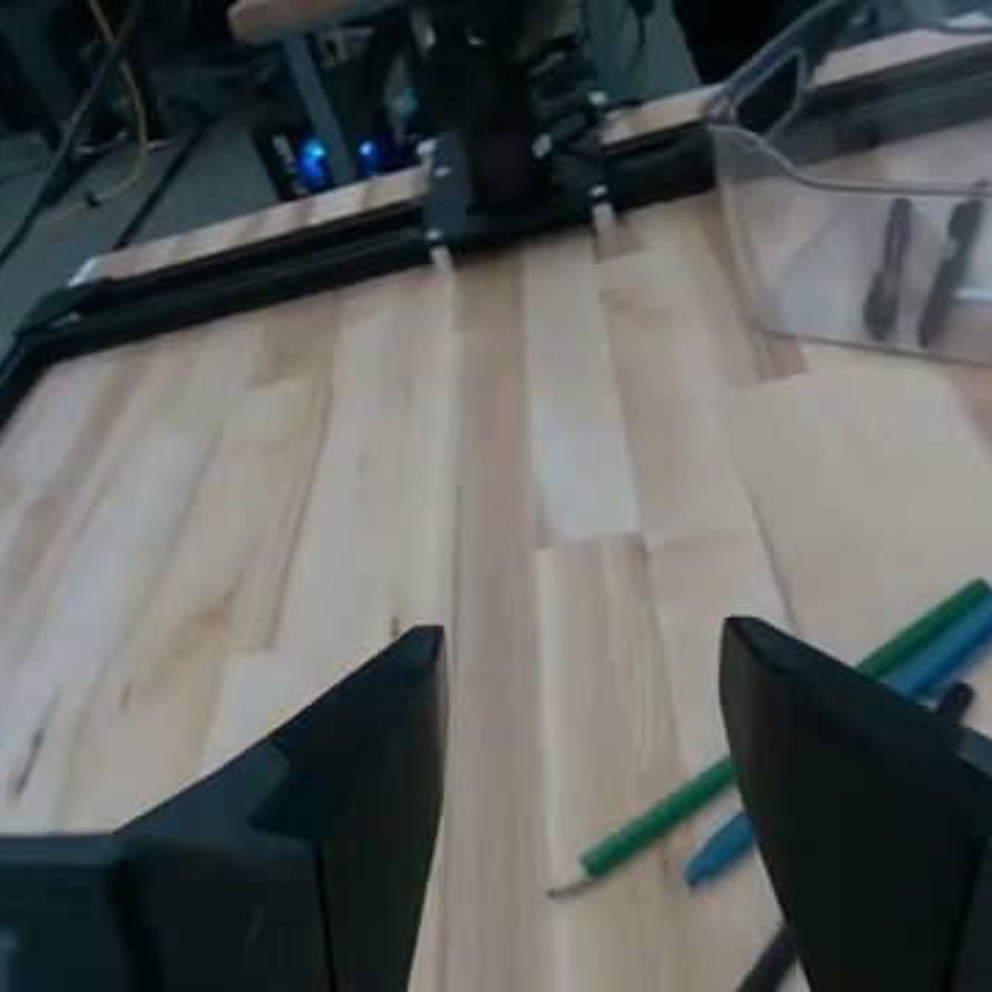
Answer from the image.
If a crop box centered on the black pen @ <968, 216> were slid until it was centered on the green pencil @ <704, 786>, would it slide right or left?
Left
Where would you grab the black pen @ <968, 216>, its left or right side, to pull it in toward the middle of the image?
Left
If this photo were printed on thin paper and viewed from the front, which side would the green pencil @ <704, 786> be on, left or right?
Right
